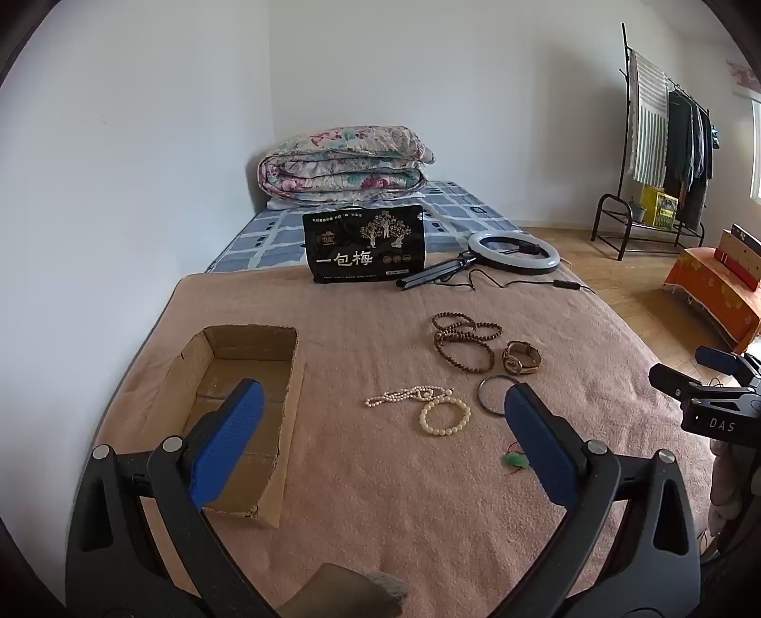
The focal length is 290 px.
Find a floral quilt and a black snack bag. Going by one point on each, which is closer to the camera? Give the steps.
Floral quilt: at (345, 164), depth ≈ 113.0 cm
Black snack bag: at (350, 243), depth ≈ 57.3 cm
Compare the depths: 57.3 < 113.0
Closer: black snack bag
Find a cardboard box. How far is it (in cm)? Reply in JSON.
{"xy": [223, 355], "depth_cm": 40.8}
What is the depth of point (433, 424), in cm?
32.7
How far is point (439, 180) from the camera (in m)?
1.63
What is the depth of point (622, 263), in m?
1.42
